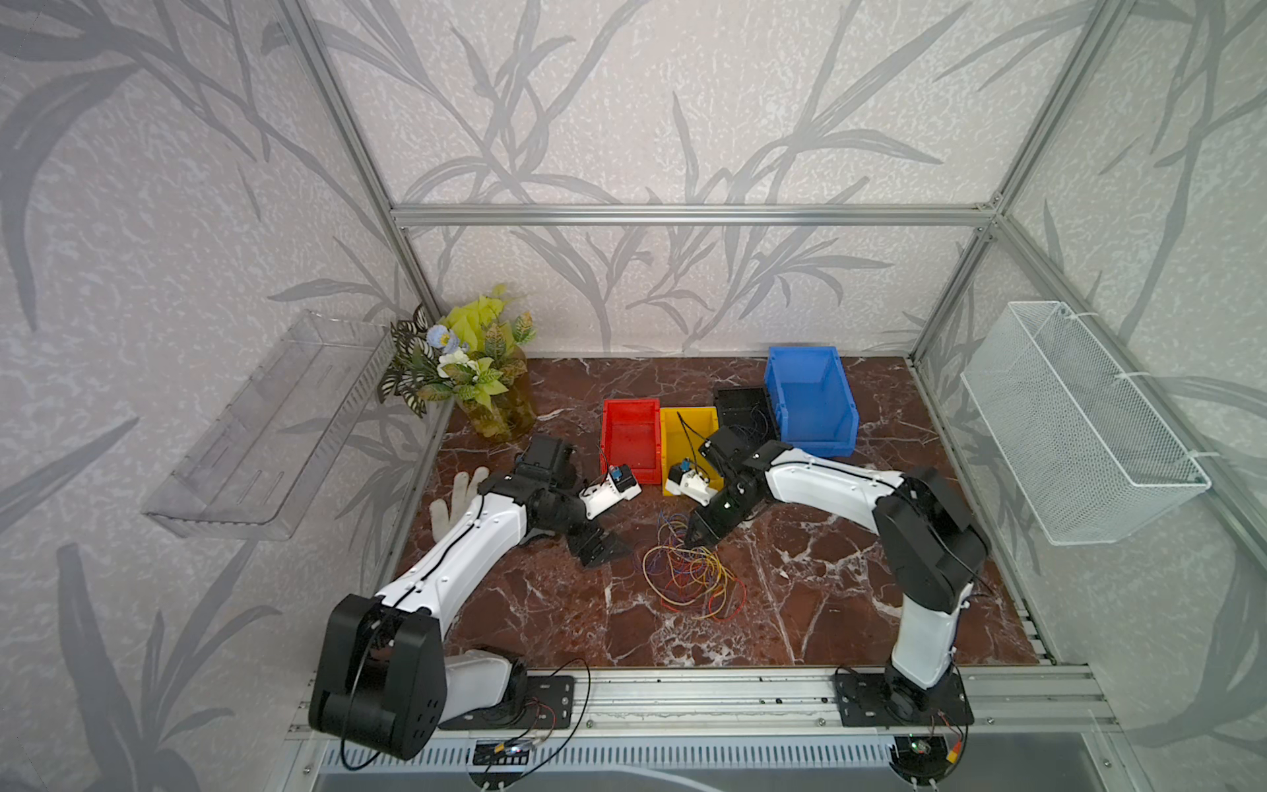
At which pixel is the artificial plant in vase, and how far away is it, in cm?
(470, 356), 91.3 cm
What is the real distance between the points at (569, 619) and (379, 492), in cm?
46.2
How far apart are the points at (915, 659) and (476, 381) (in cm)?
81.7
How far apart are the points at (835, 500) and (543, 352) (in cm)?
89.9
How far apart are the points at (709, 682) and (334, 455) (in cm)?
65.7
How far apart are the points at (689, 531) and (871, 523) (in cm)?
39.3
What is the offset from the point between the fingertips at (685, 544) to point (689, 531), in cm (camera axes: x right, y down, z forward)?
0.6, -2.9, -2.0
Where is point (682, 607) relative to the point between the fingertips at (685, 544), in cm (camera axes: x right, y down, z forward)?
-0.7, 9.9, -3.0
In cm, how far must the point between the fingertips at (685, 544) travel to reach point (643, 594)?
11.4
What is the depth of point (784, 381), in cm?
102.8
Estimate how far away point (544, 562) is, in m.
0.90
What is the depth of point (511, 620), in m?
0.83
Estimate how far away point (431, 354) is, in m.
0.92
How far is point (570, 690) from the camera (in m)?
0.76
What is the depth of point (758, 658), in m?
0.79
